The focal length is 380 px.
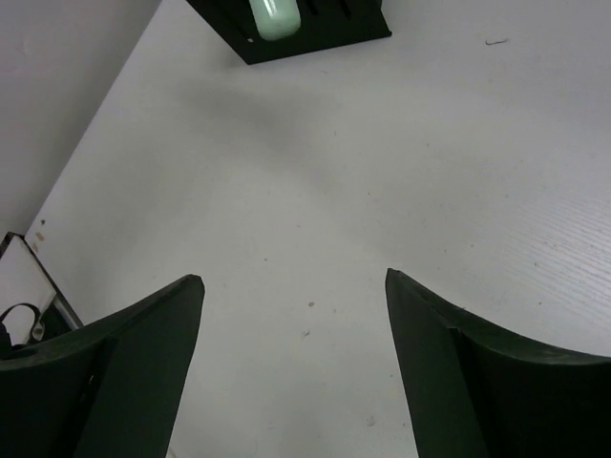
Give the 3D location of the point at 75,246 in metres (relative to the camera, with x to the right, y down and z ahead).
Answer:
(-0.339, 0.022, 0.548)

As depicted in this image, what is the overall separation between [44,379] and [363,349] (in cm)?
27.7

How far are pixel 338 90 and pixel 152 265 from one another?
0.300 m

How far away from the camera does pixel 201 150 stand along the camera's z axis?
0.474m

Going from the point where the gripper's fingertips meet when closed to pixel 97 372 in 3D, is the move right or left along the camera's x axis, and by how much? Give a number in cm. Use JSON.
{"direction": "left", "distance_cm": 3.7}

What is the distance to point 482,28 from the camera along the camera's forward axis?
33.7cm

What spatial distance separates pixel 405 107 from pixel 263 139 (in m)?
0.160

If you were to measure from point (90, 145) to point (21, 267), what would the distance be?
22.5 cm

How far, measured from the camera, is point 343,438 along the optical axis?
0.987 ft

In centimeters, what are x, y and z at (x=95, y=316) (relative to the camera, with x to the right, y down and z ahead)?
(-27.4, 11.0, 48.5)

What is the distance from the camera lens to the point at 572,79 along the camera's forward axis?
290mm

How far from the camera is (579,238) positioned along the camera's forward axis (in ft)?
0.855

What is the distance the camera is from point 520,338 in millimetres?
83

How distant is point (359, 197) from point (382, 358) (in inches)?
5.60

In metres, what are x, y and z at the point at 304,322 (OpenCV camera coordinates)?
(-0.003, 0.083, 0.344)

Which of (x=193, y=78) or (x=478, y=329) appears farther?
(x=193, y=78)

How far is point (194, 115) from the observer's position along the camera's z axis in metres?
0.499

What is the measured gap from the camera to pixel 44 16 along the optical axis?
568mm

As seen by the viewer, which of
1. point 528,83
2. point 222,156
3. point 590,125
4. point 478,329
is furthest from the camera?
point 222,156

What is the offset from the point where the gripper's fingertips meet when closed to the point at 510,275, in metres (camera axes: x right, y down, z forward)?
(0.154, 0.013, 0.126)

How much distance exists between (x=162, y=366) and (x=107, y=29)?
2.360ft

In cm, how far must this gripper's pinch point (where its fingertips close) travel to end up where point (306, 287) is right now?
20.6

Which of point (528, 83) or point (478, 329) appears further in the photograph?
point (528, 83)

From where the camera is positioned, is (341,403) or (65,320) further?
(65,320)

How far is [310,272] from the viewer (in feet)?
1.163

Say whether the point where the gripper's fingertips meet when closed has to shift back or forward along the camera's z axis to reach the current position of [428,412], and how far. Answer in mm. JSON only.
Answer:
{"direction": "back", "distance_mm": 50}

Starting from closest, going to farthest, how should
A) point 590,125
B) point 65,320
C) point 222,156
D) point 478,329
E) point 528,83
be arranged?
point 478,329
point 590,125
point 528,83
point 222,156
point 65,320
